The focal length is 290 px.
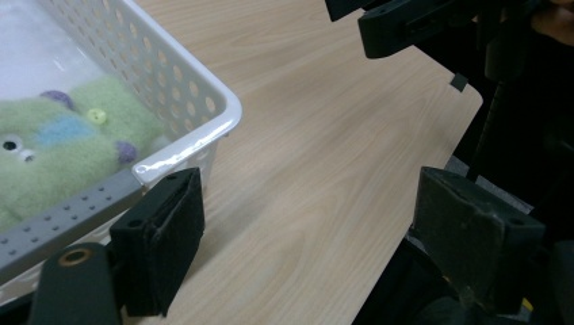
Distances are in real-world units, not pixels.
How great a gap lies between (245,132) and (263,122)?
0.85 inches

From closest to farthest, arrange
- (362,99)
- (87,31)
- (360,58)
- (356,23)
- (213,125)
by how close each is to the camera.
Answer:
(213,125) < (87,31) < (362,99) < (360,58) < (356,23)

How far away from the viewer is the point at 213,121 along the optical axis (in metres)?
0.141

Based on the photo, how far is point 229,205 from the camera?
21.0 centimetres

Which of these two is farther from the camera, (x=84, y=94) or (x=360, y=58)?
(x=360, y=58)

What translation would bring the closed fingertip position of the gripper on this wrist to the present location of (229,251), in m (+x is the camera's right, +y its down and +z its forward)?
(-0.047, 0.050, 0.078)

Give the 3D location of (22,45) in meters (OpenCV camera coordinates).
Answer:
(-0.212, -0.094, 0.234)

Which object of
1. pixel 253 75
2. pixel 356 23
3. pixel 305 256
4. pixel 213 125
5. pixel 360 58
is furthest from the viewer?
pixel 356 23

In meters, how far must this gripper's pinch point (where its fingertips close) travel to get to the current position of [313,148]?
0.157

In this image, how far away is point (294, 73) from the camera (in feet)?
1.066

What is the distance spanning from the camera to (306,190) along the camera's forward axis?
0.238 metres

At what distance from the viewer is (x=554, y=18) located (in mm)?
180

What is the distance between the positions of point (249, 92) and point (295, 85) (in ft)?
0.181

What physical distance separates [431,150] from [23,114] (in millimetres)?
337

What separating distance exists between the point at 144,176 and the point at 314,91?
23.5 cm

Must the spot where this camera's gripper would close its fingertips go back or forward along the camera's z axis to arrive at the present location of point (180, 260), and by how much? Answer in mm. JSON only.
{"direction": "back", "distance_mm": 35}

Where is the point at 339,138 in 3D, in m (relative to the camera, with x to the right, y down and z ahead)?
(0.050, -0.023, 0.286)

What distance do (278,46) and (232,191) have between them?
0.206 m

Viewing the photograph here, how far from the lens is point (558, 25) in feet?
0.589

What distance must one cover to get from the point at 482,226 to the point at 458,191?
0.47 inches

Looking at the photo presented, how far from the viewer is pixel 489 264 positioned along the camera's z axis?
0.064m

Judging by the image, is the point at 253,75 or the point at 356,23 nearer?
the point at 253,75

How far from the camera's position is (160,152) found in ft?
0.405

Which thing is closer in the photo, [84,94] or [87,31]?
[84,94]

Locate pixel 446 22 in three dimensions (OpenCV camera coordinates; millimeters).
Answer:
(86, -76, 159)

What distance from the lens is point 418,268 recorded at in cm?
35.2

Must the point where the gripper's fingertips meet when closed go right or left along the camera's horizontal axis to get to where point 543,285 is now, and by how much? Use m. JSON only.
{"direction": "right", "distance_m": 0.042}
